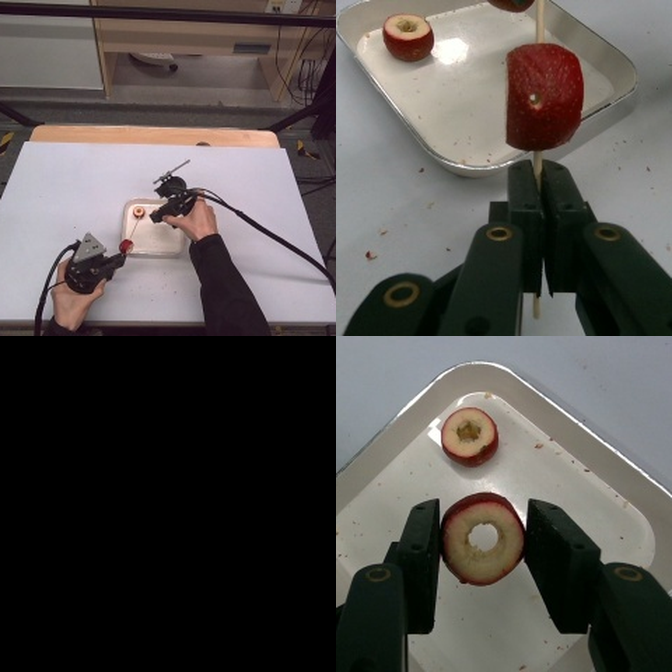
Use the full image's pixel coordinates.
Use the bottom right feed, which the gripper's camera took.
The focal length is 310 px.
The spot at column 507, row 592 sits 5.9 inches from the camera.
Comparing how far the spot at column 529, row 549 and the spot at column 370, row 421 are from the camera, the nearer is the spot at column 529, row 549.
The metal tray at pixel column 392, row 426 appears at a camera distance of 6.2 inches.
From where the picture was taken, the spot at column 410, row 421 is about 6.5 inches away.
The metal tray at pixel column 392, row 426 lies at a distance from the spot at column 378, row 381 of about 1.9 inches.
The camera depth at the spot at column 599, row 374 is 7.0 inches.
In camera coordinates, the spot at column 378, row 381 has a depth of 7.2 inches.
